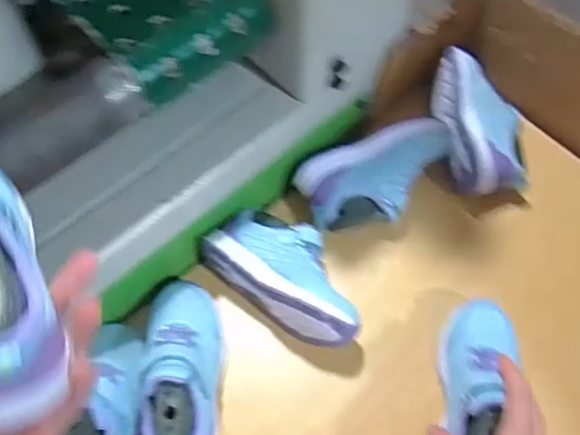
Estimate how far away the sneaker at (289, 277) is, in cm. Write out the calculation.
Opposite edges: (225, 223), (359, 330)
Physical size parallel to the image plane ≈ 17.3 cm
Apparent size = √((359 − 225)² + (330 − 223)²) = 171 px
Focal length ≈ 590 px
Distance = focal length × physical size / apparent size = 590 × 17.3 / 171 = 59.7 cm
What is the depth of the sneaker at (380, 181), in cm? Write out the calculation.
Opposite edges: (297, 191), (448, 133)
Physical size parallel to the image plane ≈ 17.8 cm
Apparent size = √((448 − 297)² + (191 − 133)²) = 162 px
Distance = focal length × physical size / apparent size = 590 × 17.8 / 162 = 64.8 cm
